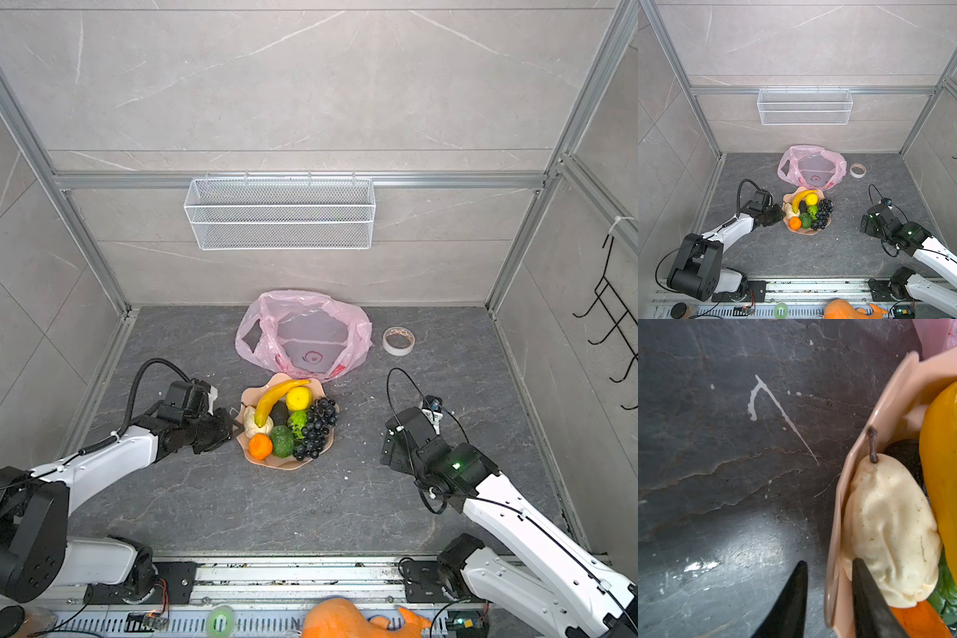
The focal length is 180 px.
What's the 3D distance the point at <843, 391> to the point at <707, 331>? Answer in millimeters. Just the number.
92
Need depth of the point at <953, 404> from the camera. Answer in millimeters. Just the number.
83
How far does the point at <843, 391> lie from the point of view of this shot? Answer in millimeters. Just the number.
139
What's the depth of the point at <709, 387> in this frame? Answer in millimeters. Just the number.
106
Estimate the camera's range to the point at <858, 513>. Answer in millimeters. Just the number.
85
Please tell me the depth of the point at <723, 433> as seen from the camera. Answer in millimeters. Just the number.
112
